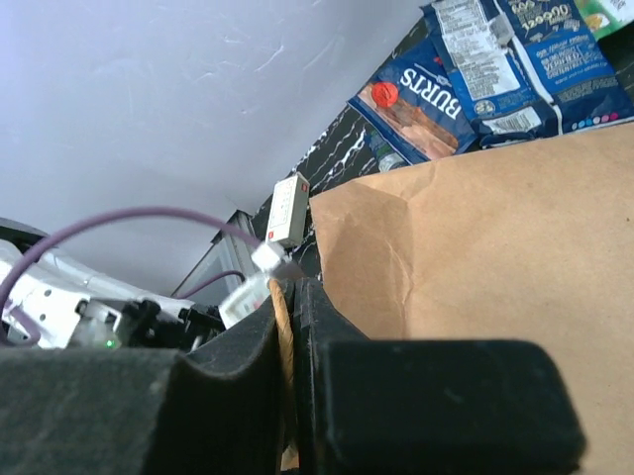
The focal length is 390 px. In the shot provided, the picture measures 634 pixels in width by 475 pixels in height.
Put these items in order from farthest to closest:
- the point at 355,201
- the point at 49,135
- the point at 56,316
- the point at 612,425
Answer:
the point at 49,135
the point at 56,316
the point at 355,201
the point at 612,425

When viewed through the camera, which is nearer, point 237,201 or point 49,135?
point 49,135

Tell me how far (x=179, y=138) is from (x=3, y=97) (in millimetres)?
238

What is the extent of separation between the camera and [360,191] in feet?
0.77

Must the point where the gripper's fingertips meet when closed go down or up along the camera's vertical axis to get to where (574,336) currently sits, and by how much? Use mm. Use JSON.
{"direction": "down", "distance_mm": 26}

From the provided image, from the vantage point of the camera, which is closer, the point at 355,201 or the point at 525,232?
the point at 525,232

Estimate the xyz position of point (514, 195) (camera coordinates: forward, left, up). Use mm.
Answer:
(208, -106, 25)

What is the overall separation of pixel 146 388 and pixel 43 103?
0.68 m

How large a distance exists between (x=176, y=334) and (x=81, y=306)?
86mm

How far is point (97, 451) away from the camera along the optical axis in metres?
0.03

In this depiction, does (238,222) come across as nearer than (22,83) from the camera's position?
No

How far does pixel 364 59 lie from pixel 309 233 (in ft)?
1.04

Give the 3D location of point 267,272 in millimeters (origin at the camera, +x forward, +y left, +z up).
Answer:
(248, 32, -20)

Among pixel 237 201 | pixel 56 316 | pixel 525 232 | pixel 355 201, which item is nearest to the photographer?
pixel 525 232

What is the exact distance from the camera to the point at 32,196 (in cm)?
63.4

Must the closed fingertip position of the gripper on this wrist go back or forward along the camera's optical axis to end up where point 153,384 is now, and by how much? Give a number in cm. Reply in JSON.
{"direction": "back", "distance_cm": 11.8}

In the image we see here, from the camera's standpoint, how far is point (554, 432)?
1.17 inches

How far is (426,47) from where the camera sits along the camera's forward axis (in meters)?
0.44

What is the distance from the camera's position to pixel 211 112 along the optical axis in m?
0.64

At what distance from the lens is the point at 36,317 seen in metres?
0.34

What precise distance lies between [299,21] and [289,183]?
0.25 m

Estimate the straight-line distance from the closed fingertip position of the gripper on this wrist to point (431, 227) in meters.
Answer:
0.10

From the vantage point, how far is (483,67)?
1.332 feet

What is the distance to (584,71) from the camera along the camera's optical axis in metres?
0.37

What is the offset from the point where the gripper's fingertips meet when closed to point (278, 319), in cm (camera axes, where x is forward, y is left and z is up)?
(-5.1, 0.2, -0.3)

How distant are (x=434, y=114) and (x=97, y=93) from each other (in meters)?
0.48

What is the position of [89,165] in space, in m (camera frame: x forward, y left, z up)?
(0.634, 0.374, 0.124)
